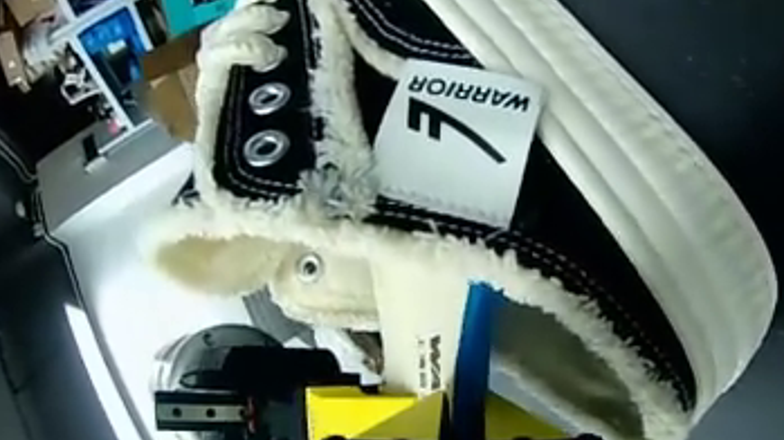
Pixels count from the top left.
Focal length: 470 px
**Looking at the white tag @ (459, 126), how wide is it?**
3.4 cm

